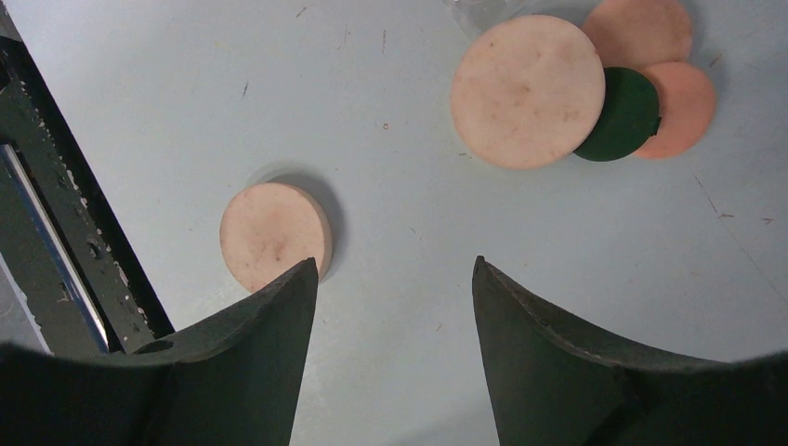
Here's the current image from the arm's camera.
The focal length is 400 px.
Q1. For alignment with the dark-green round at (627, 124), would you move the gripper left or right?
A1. right

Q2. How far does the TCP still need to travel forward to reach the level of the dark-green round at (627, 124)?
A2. about 100 mm

